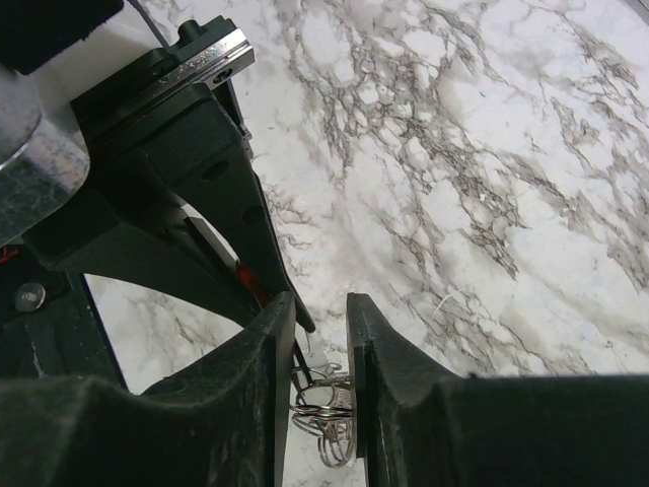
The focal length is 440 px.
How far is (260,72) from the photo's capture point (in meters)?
0.518

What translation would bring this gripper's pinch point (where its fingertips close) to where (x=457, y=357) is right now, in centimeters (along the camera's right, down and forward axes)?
(12.6, 8.8, 25.6)

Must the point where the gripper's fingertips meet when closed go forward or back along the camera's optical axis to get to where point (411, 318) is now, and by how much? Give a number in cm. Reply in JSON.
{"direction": "forward", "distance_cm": 27.1}

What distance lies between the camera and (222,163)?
0.376ft

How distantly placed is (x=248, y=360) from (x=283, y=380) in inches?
0.94

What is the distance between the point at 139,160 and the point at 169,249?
0.030 meters

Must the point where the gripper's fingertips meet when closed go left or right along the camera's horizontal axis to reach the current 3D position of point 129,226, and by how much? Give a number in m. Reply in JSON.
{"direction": "left", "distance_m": 0.047}

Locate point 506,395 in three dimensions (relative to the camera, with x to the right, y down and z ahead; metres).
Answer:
(0.014, 0.011, 0.032)

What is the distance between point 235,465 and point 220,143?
7.2 centimetres

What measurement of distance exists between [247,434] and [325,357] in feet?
1.163

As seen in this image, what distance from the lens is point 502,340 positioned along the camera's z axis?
40.8cm

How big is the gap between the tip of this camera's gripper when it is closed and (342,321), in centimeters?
28.0

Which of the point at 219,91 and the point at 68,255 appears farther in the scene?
the point at 219,91

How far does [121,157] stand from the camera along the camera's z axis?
0.104 metres

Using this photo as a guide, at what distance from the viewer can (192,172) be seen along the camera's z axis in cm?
10.8

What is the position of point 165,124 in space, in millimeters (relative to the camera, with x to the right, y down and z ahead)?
(-37, -28, 104)

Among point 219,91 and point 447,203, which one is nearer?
point 219,91

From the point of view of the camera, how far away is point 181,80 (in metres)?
0.108

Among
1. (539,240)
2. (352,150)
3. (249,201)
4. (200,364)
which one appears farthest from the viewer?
(352,150)

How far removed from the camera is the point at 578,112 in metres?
0.478

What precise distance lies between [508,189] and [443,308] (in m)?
0.148

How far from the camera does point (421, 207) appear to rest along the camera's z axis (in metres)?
0.454

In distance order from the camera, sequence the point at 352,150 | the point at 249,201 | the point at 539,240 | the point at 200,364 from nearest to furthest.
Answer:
the point at 200,364 → the point at 249,201 → the point at 539,240 → the point at 352,150

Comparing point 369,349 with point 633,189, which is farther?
point 633,189

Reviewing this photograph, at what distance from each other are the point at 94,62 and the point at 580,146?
1.638ft

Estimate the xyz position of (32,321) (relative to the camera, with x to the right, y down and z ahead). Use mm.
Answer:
(-286, 76, 440)

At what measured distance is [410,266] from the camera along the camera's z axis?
1.430 feet
